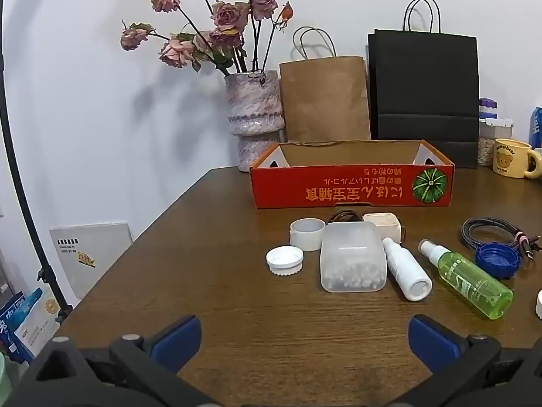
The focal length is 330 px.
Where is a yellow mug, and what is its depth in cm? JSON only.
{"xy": [515, 159], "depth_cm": 63.1}
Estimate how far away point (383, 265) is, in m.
0.315
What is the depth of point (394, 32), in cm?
61.6
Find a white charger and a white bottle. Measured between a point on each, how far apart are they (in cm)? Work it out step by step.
White charger: at (382, 225), depth ≈ 38.6 cm
White bottle: at (408, 271), depth ≈ 30.6 cm
Difference in the image plane ≈ 4.8 cm
Depth difference = 38.6 - 30.6 = 8.0 cm
Distance = sqrt(difference in the image plane^2 + depth difference^2) = sqrt(4.8^2 + 8.0^2) = 9.3 cm
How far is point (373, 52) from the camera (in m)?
0.653
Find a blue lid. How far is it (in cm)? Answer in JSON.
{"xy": [497, 260], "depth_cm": 32.8}
